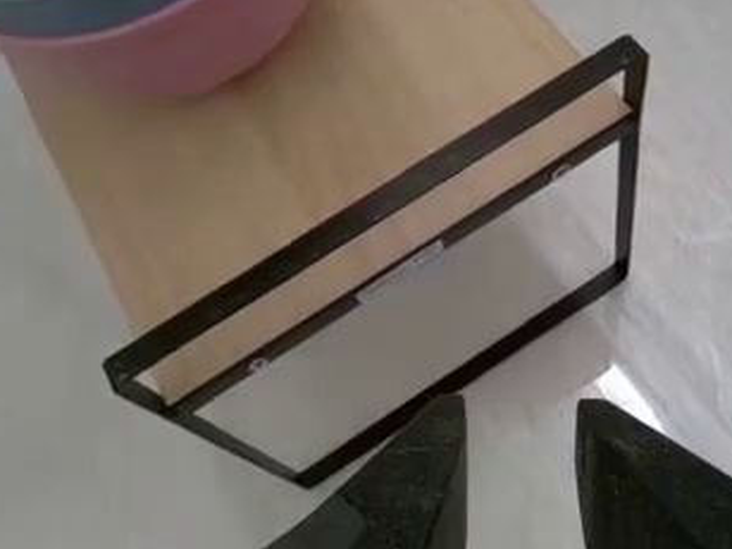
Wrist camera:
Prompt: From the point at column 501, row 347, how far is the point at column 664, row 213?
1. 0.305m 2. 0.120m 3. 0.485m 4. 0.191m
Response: 2. 0.120m

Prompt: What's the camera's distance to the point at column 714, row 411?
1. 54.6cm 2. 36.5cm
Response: 2. 36.5cm

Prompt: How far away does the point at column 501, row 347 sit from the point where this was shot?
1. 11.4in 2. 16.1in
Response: 2. 16.1in

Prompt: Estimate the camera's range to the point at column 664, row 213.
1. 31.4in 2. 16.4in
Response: 2. 16.4in

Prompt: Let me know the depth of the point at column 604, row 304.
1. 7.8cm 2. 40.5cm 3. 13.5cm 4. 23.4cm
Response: 2. 40.5cm

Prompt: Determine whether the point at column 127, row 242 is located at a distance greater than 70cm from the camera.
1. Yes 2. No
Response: 2. No

